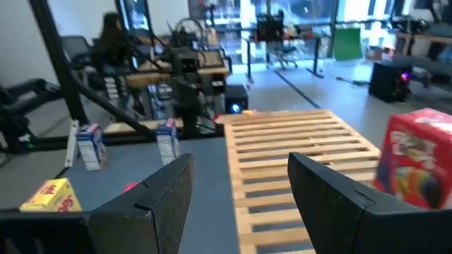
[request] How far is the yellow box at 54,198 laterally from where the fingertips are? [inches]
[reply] Roughly 12.2 in to the left for the yellow box at 54,198.
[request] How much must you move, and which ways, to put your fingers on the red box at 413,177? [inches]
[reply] The red box at 413,177 is 6.8 in to the right, 2.8 in down and 3.6 in forward.
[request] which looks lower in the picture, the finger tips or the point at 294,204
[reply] In the picture, the point at 294,204 appears lower than the finger tips.
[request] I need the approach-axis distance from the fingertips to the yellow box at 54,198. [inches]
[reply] Around 9.1 in to go.
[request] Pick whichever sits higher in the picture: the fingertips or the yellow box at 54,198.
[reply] The fingertips are higher in the picture.
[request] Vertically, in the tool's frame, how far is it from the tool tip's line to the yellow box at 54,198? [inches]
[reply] 8.2 in down in the wrist view.
